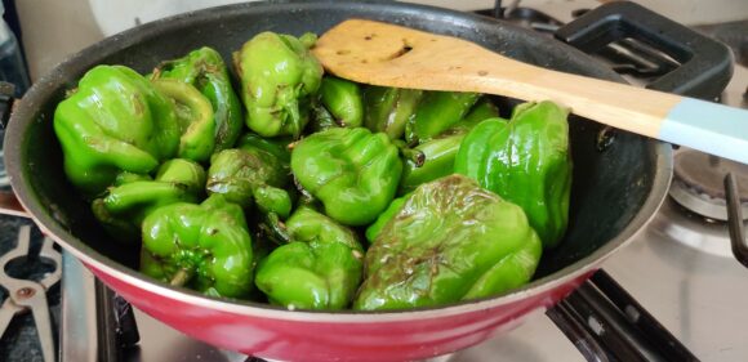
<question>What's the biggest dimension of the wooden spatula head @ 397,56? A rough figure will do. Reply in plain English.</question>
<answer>The span of the wooden spatula head @ 397,56 along its longest direction is 9 cm.</answer>
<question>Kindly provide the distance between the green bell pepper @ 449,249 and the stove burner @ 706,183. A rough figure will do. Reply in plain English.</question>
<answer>The distance from the green bell pepper @ 449,249 to the stove burner @ 706,183 is 19 cm.</answer>
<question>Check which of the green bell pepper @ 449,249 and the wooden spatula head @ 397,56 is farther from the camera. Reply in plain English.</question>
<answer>Of the green bell pepper @ 449,249 and the wooden spatula head @ 397,56, the one sitting further away is the wooden spatula head.</answer>
